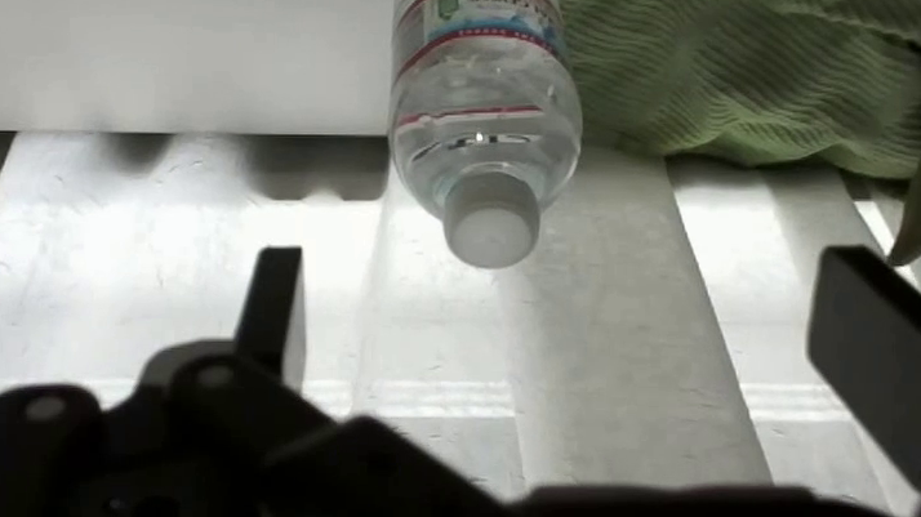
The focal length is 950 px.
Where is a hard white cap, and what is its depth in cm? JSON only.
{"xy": [489, 219], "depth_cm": 26.4}
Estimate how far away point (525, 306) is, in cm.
41.0
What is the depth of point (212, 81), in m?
0.47
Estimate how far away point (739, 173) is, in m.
0.48
